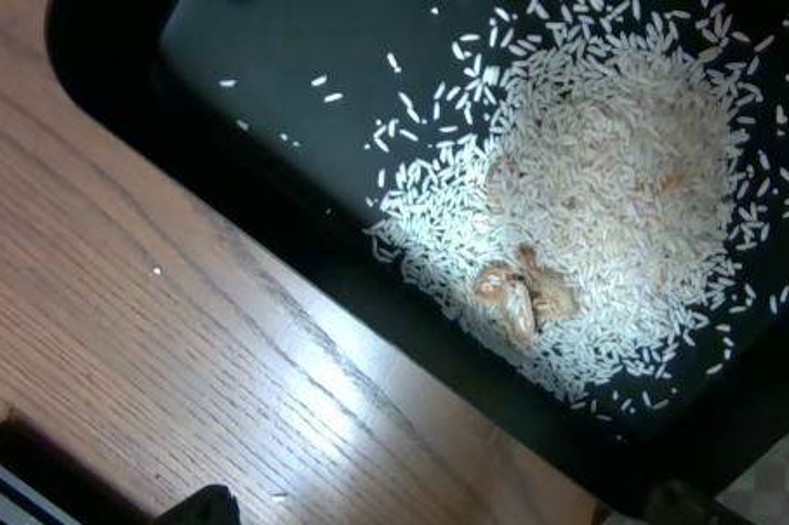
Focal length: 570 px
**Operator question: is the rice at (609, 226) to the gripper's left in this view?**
no

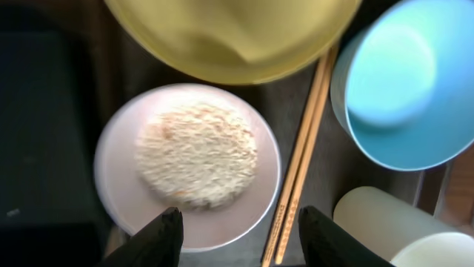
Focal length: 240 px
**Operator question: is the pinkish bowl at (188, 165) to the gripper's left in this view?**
yes

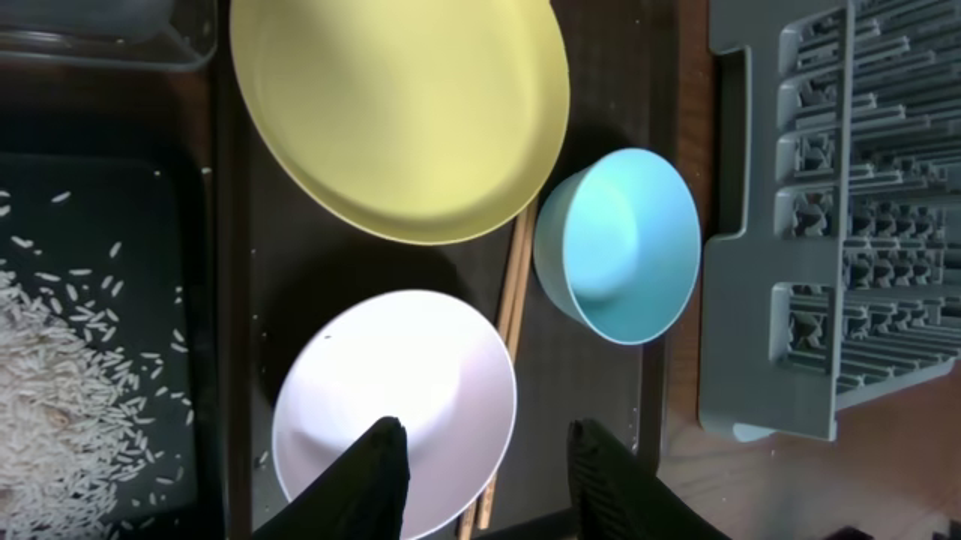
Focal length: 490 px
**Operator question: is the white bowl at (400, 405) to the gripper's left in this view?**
yes

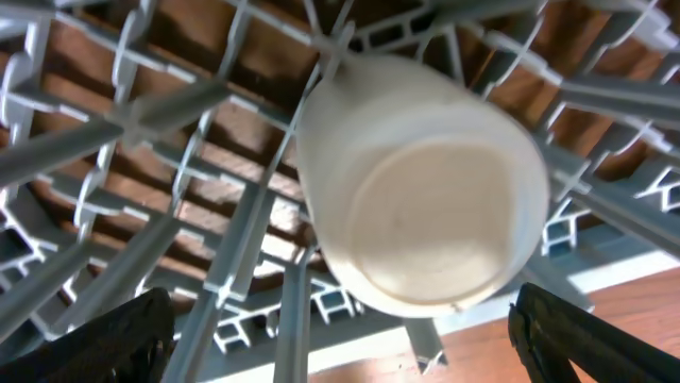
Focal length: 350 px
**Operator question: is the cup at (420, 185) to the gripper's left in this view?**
no

